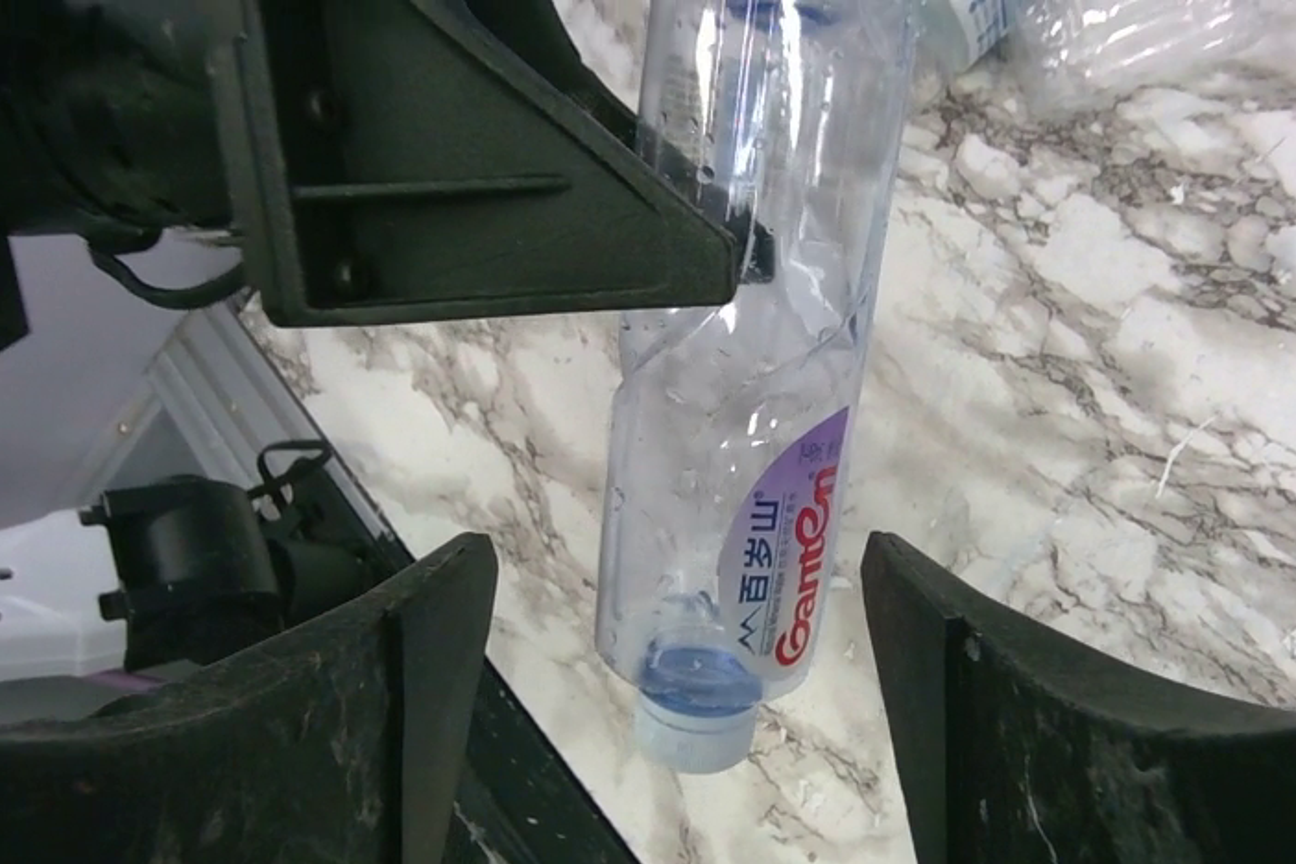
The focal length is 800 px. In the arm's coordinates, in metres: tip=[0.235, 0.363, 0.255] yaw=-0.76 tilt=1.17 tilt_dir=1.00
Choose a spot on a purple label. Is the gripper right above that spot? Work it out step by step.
Purple label: at (772, 567)
Going straight down, the gripper lands at: (725, 559)
Gap right in the image ≈ 0.008 m
Gap up in the image ≈ -0.001 m
Image right, in the arm's axes = (cos(yaw), sin(yaw)) = (cos(-0.76), sin(-0.76)) = (0.725, -0.689)
Image up, in the arm's axes = (-sin(yaw), cos(yaw)) = (0.689, 0.725)
Move = gap right * image right + gap up * image up = 0.008 * (0.725, -0.689) + (-0.001) * (0.689, 0.725) = (0.005, -0.006) m
Target = tip + move = (0.235, 0.363) + (0.005, -0.006) = (0.240, 0.357) m
Distance to move = sqrt(0.005^2 + (-0.006)^2) = 0.008 m
Lined up (within 0.02 m)? 0.008 < 0.02, so yes
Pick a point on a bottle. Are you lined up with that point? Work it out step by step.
Bottle: at (772, 84)
Going straight down, the gripper lands at: (725, 559)
Gap right in the image ≈ 0.027 m
Gap up in the image ≈ 0.082 m
Image right, in the arm's axes = (cos(yaw), sin(yaw)) = (cos(-0.76), sin(-0.76)) = (0.725, -0.689)
Image up, in the arm's axes = (-sin(yaw), cos(yaw)) = (0.689, 0.725)
Move = gap right * image right + gap up * image up = 0.027 * (0.725, -0.689) + 0.082 * (0.689, 0.725) = (0.076, 0.041) m
Target = tip + move = (0.235, 0.363) + (0.076, 0.041) = (0.311, 0.404) m
Distance to move = sqrt(0.076^2 + 0.041^2) = 0.086 m
Lined up (within 0.02 m)? 0.086 >= 0.02, so no
